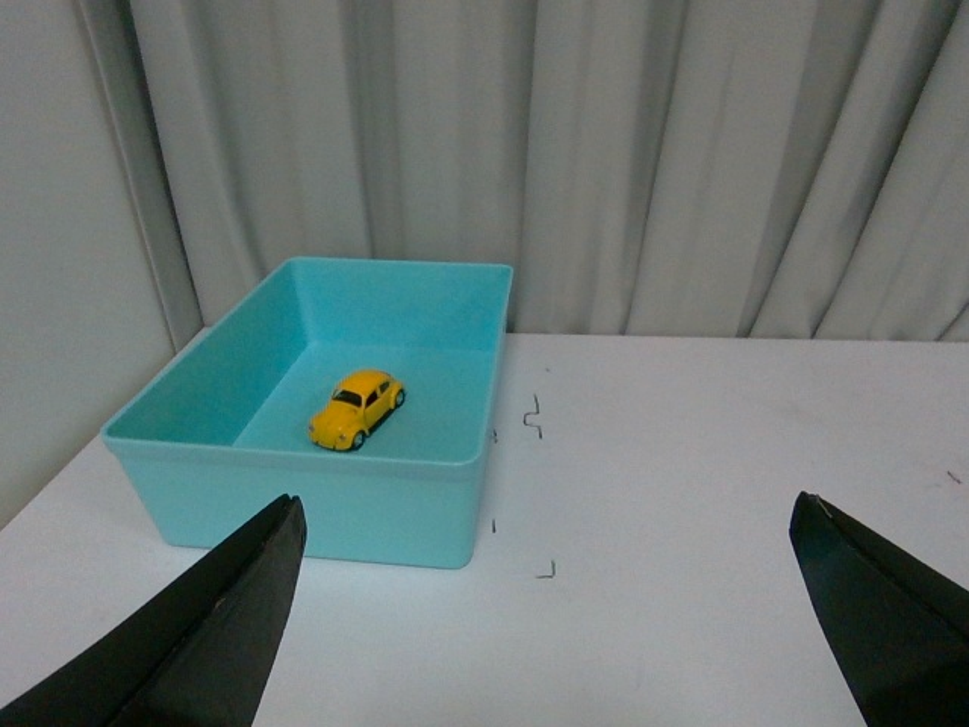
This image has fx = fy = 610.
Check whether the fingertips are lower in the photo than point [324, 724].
No
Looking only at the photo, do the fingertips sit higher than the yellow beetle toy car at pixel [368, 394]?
No
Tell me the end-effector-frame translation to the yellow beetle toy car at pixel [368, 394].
4.1in left, then 7.9in down, then 13.9in forward
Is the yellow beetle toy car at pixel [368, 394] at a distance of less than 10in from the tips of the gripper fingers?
No
